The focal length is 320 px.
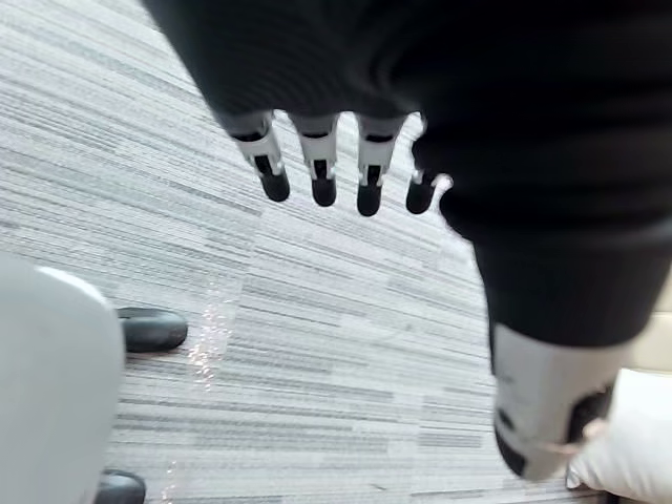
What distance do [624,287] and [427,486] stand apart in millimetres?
861

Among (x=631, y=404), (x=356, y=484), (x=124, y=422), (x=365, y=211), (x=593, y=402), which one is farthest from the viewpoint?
(x=631, y=404)

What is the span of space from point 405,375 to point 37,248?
692mm

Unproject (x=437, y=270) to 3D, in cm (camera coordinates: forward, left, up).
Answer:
(80.1, -23.5, -2.0)

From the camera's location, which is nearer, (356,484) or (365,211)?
(365,211)

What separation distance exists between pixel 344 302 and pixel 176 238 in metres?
0.337

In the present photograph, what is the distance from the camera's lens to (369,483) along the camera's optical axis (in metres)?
0.646

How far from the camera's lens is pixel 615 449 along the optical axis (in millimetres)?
914

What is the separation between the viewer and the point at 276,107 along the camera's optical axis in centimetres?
7.2

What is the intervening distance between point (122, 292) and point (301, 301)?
0.292 m

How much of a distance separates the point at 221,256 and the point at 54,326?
1.221 feet

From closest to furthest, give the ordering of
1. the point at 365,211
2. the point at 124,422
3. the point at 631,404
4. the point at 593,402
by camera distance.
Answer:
the point at 593,402 → the point at 365,211 → the point at 124,422 → the point at 631,404

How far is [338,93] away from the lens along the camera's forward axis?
62 mm

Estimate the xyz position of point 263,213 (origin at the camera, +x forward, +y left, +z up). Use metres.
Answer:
(0.603, 0.155, 0.093)

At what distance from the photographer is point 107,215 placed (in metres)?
0.484

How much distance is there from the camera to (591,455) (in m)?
0.950

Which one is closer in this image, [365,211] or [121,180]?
[365,211]

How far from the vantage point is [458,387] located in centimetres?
79.2

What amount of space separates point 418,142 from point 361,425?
699 millimetres

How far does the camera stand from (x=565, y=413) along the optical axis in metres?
0.064

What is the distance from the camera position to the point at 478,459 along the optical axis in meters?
0.796

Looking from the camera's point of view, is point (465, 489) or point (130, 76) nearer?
point (130, 76)

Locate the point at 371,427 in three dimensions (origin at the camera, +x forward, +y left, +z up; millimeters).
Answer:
(664, -56, -346)
